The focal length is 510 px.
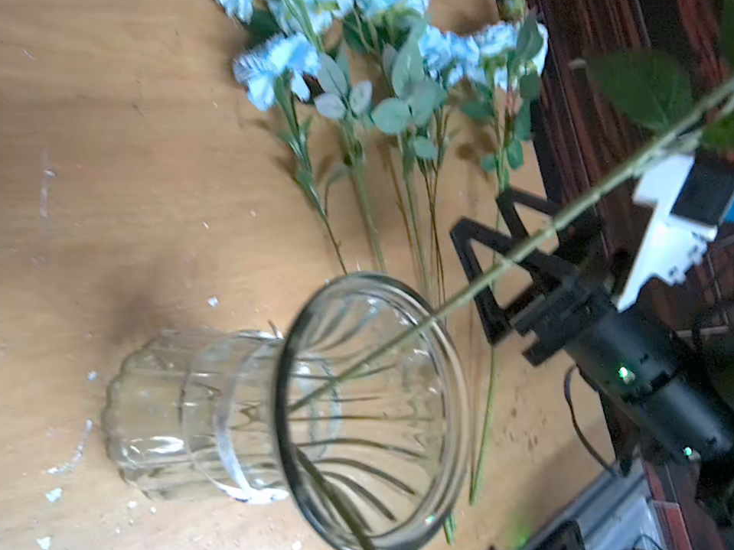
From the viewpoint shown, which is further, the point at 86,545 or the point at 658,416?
the point at 658,416

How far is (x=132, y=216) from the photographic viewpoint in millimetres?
354

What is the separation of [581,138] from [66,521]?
0.76 metres

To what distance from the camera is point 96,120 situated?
0.35m

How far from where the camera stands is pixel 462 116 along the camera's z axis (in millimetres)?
692

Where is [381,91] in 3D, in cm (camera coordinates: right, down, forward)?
(1.1, -18.6, 57.5)

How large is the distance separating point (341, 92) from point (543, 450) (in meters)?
0.47

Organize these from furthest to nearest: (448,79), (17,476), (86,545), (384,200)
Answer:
1. (448,79)
2. (384,200)
3. (86,545)
4. (17,476)

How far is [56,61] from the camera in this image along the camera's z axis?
1.097 ft

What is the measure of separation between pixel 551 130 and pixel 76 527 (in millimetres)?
758

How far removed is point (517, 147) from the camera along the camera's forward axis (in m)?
0.70

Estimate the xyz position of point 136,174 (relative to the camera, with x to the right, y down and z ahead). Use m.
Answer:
(-0.173, -0.071, 0.362)

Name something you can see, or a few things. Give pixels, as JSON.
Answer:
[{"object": "vase", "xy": [369, 412]}]

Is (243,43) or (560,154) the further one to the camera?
(560,154)

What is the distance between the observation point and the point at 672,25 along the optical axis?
70.0 cm

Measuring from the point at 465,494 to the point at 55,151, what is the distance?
486mm

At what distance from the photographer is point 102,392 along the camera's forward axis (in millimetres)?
316

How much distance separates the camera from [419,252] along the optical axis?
0.57 meters
